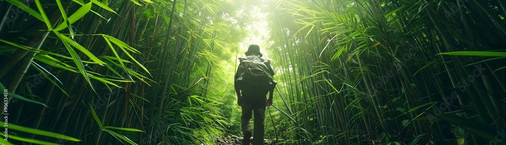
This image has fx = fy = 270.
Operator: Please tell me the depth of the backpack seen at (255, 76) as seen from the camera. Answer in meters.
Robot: I'd say 4.383 meters.
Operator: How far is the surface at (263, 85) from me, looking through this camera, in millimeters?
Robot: About 4435 millimeters.
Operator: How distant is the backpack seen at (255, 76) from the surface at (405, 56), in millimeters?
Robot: Around 2421 millimeters, point to point.
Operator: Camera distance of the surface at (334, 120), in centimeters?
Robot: Depth: 329.3 centimeters.
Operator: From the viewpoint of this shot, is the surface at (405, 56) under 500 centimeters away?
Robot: Yes
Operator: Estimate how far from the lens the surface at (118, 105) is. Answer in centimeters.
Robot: About 247.2 centimeters from the camera.
